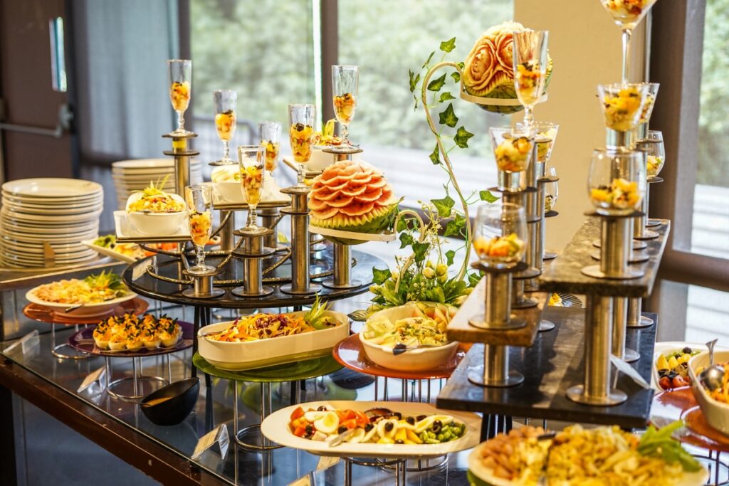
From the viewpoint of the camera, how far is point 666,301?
2797 millimetres

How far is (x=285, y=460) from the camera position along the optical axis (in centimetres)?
166

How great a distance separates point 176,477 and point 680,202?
5.75ft

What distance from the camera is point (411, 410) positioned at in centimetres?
151

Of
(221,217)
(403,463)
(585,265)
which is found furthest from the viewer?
(221,217)

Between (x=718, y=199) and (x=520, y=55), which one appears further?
(x=718, y=199)

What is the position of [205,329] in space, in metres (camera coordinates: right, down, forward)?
(-0.31, 0.17, 1.77)

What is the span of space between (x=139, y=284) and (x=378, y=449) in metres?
0.83

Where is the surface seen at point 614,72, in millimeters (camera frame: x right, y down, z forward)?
(740, -505, 2660)

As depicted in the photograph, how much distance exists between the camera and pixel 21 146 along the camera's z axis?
5664 millimetres

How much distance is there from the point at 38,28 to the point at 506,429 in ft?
15.3

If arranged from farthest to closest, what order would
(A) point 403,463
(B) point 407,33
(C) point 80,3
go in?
(C) point 80,3 → (B) point 407,33 → (A) point 403,463

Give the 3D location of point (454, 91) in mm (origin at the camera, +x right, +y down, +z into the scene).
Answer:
(425, -716, 4234)

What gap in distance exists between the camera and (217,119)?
219cm

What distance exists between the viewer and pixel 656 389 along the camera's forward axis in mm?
1434

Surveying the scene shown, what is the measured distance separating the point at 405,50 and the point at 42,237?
1.90 m

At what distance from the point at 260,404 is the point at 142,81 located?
348 centimetres

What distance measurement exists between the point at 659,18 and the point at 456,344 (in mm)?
1545

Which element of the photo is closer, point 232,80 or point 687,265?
point 687,265

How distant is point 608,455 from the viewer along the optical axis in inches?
45.0

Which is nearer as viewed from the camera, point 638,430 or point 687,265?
point 638,430

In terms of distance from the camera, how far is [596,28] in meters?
2.67

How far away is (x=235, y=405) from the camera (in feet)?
5.75
